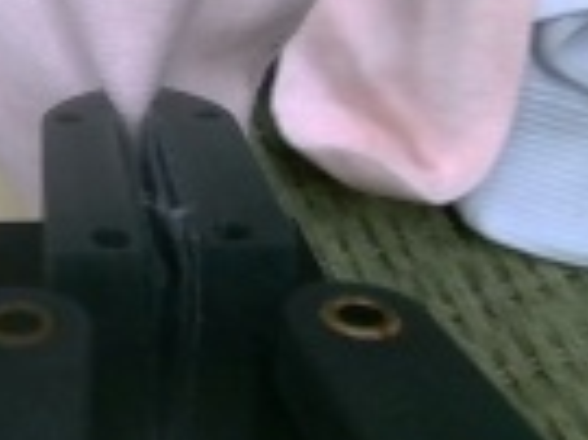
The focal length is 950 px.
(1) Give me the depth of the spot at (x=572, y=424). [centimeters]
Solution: 33.4cm, roughly.
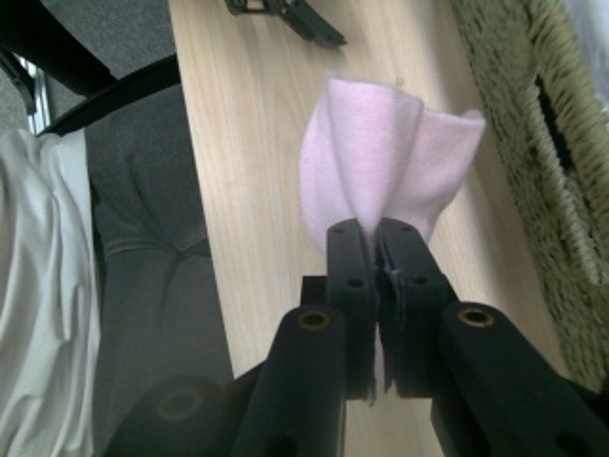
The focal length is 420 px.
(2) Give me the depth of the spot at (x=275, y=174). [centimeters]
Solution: 27.6cm, roughly.
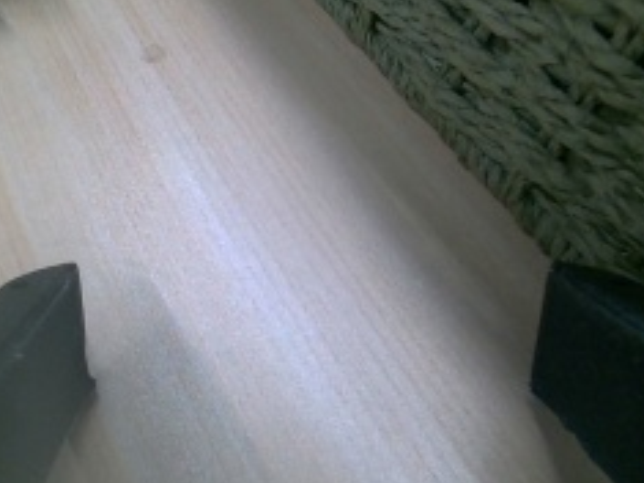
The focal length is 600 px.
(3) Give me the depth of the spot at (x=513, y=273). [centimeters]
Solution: 11.6cm, roughly.
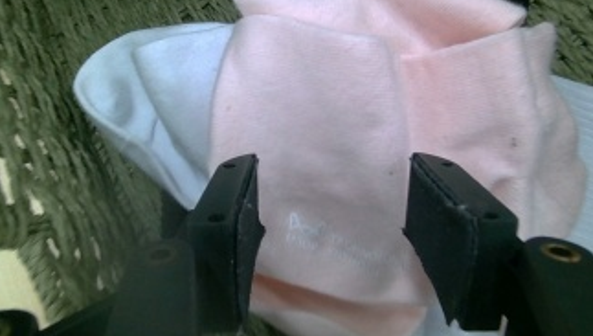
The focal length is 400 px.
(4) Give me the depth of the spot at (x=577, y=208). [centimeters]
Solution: 12.8cm, roughly.
